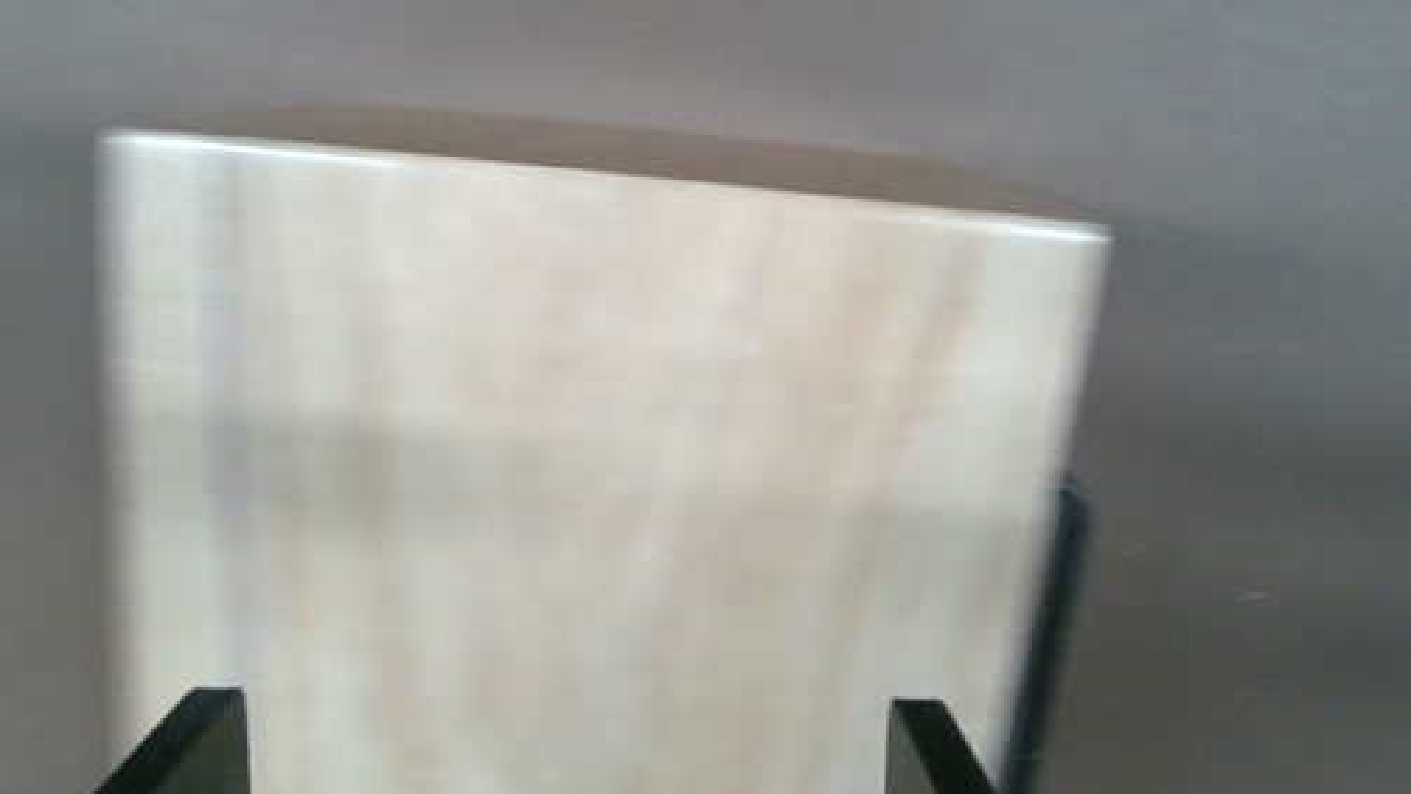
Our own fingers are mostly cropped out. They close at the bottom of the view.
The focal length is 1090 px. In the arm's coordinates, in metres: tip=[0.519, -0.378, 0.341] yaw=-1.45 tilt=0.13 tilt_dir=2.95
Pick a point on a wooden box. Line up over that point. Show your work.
Wooden box: pixel (598, 559)
Spot straight below the gripper: (619, 470)
Error right in the image ≈ -0.006 m
Error up in the image ≈ -0.026 m
Image right, in the arm's axes = (cos(yaw), sin(yaw)) = (cos(-1.45), sin(-1.45)) = (0.121, -0.993)
Image up, in the arm's axes = (-sin(yaw), cos(yaw)) = (0.993, 0.121)
Move = error right × image right + error up × image up = -0.006 × (0.121, -0.993) + (-0.026) × (0.993, 0.121) = (-0.027, 0.003) m
Goal = tip + move = (0.519, -0.378) + (-0.027, 0.003) = (0.492, -0.375) m
Length of the move = √((-0.027)² + 0.003²) = 0.027 m
Lined up before moving (within 0.02 m)? 0.027 ≥ 0.02, so no
